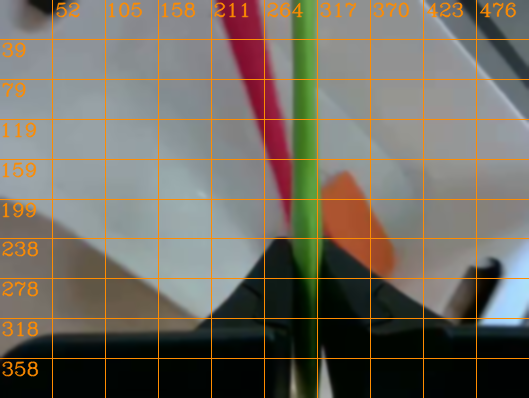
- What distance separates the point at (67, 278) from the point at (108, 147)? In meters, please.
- ~0.062 meters
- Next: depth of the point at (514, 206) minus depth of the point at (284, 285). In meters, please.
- ~0.074 meters
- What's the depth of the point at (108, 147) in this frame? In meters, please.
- ~0.167 meters
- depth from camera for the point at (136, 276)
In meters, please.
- ~0.171 meters
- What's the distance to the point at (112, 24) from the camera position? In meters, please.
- ~0.168 meters
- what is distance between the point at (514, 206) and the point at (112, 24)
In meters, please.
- ~0.197 meters
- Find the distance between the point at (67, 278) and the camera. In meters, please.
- ~0.163 meters
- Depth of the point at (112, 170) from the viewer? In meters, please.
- ~0.168 meters
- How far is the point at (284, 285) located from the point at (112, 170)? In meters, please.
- ~0.124 meters
